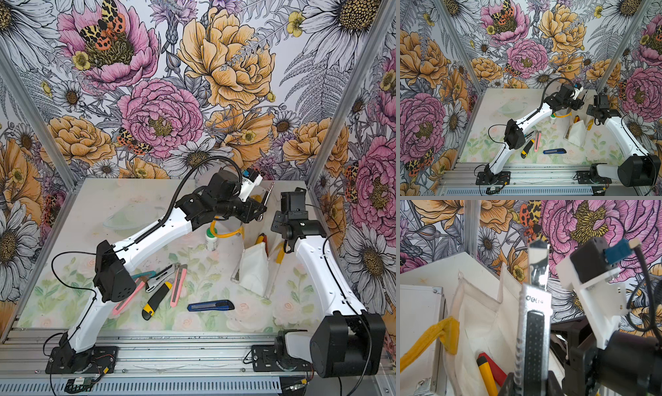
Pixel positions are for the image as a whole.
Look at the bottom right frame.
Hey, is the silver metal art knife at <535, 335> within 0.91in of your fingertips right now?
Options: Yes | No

No

